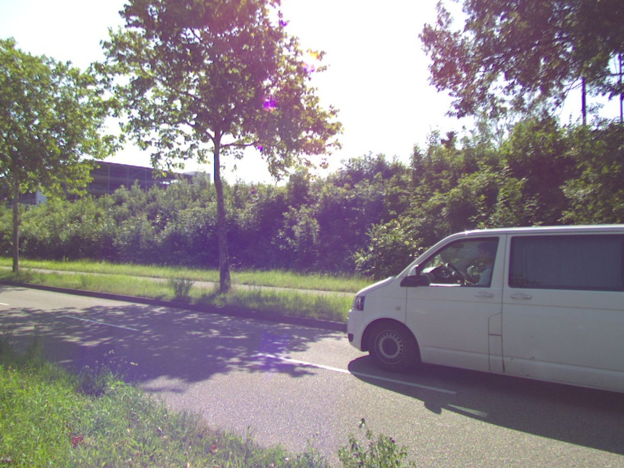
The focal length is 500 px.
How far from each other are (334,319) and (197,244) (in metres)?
20.7

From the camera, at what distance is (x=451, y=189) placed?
86.6ft

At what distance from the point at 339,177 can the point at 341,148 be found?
1474cm

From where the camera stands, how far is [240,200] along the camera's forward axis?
32.1 metres

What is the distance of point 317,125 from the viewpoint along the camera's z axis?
14.3 metres

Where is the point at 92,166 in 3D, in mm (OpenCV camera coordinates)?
(-11513, -3428, 24906)

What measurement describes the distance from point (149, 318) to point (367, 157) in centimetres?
2279

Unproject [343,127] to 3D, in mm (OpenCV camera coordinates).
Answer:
(849, -2907, 14378)

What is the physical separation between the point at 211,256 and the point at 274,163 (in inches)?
496

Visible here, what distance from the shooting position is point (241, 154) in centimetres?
1794

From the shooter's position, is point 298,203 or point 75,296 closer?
point 75,296

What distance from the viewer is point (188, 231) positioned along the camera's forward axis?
30.3 meters

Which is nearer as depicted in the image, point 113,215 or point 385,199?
point 385,199

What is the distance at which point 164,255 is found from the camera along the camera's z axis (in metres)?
32.4

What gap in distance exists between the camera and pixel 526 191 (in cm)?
2376

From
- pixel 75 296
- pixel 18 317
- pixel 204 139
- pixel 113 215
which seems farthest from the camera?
pixel 113 215

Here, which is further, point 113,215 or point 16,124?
point 113,215

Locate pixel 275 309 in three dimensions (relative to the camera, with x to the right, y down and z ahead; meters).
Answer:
(-0.85, 1.68, 11.44)

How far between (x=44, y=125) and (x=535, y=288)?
23.4 meters

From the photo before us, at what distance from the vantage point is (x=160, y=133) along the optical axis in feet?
53.5

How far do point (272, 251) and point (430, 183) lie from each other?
9170 millimetres

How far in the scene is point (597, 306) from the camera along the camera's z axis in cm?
546

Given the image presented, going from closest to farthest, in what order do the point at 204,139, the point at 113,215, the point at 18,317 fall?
the point at 18,317 → the point at 204,139 → the point at 113,215
